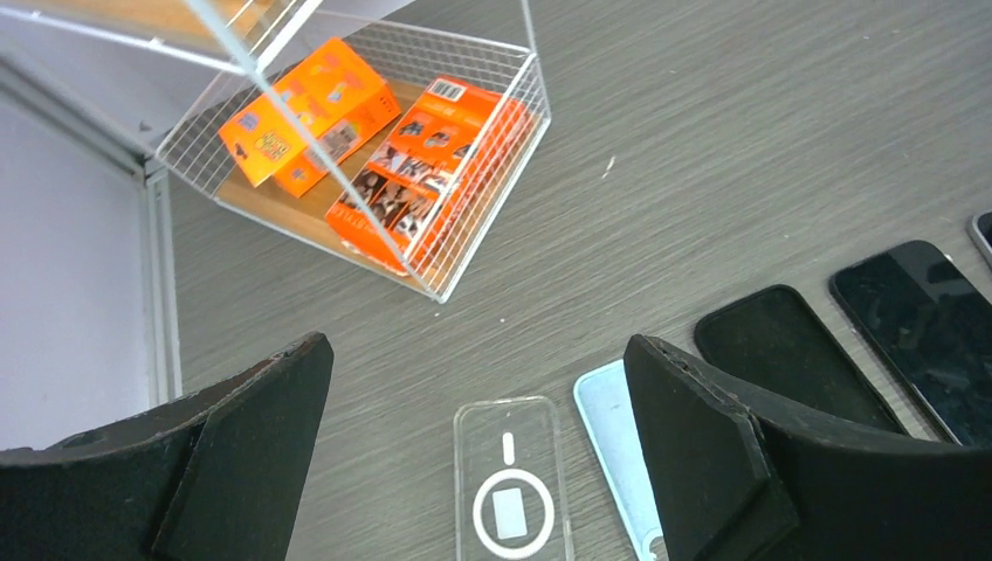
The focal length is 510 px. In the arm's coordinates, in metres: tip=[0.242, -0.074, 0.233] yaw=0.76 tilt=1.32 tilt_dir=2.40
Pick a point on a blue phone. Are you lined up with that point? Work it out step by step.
Blue phone: pixel (614, 463)
Where the gripper would land if it went straight down: (576, 443)
Offset right in the image ≈ 0.025 m
Offset up in the image ≈ -0.014 m
Image right, in the arm's axes = (cos(yaw), sin(yaw)) = (cos(0.76), sin(0.76)) = (0.725, 0.689)
Image up, in the arm's axes = (-sin(yaw), cos(yaw)) = (-0.689, 0.725)
Move = offset right * image right + offset up * image up = 0.025 * (0.725, 0.689) + (-0.014) * (-0.689, 0.725) = (0.028, 0.007) m
Goal = tip + move = (0.242, -0.074) + (0.028, 0.007) = (0.270, -0.067) m
Length of the move = sqrt(0.028^2 + 0.007^2) = 0.029 m
Lined up (within 0.02 m)? 0.029 >= 0.02, so no
